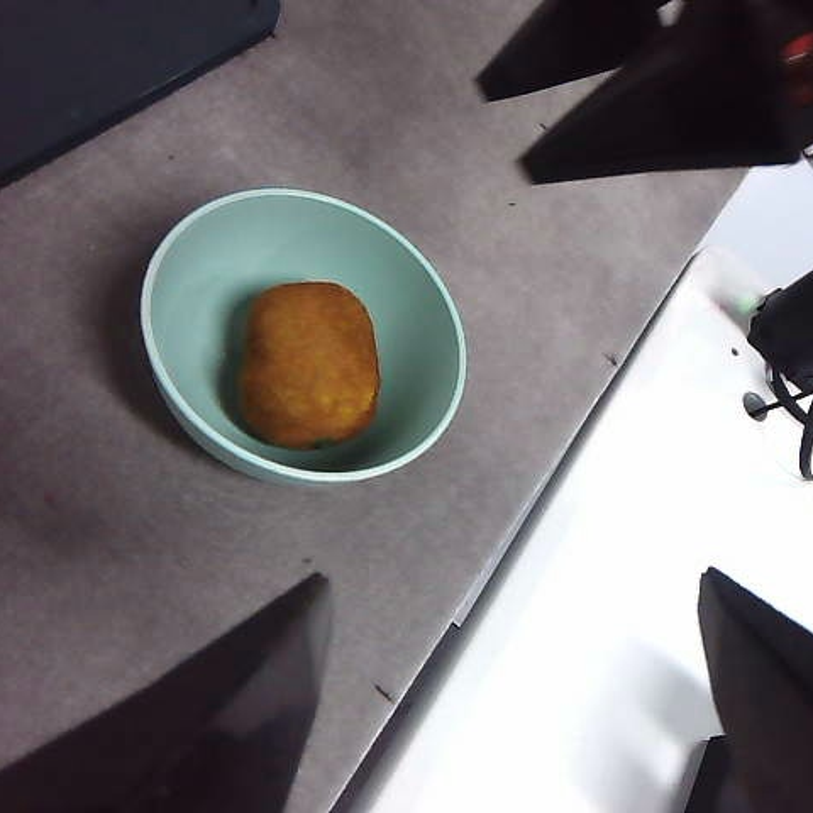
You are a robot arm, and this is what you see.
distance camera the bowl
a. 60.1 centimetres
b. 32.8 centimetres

b

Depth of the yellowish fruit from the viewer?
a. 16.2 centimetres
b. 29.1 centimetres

b

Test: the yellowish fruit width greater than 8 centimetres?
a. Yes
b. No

b

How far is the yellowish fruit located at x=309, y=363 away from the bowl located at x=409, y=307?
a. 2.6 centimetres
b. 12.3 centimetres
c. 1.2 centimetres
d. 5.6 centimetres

d

